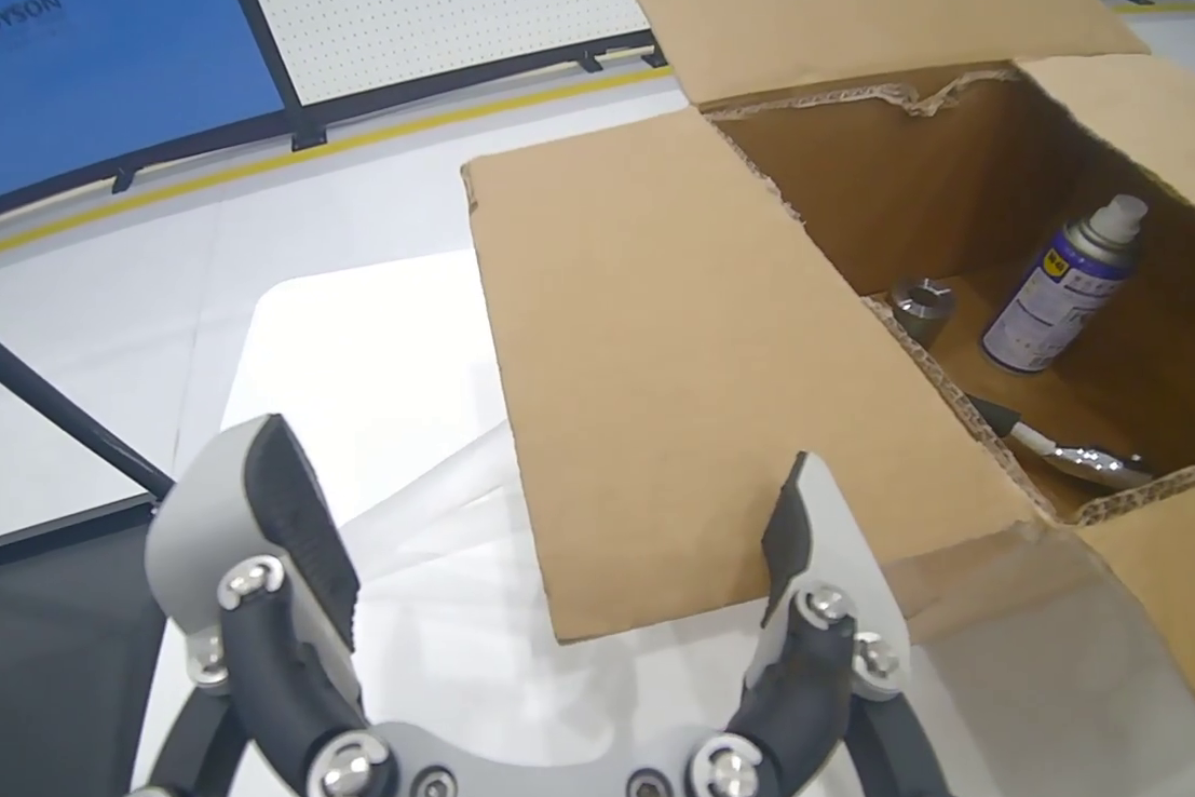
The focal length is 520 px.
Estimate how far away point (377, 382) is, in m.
0.38
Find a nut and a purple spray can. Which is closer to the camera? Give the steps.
Nut: pixel (922, 305), depth ≈ 28.6 cm
Purple spray can: pixel (1067, 292), depth ≈ 25.7 cm
Comparison: 25.7 < 28.6
Answer: purple spray can
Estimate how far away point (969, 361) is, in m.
0.32
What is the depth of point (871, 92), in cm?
24.8
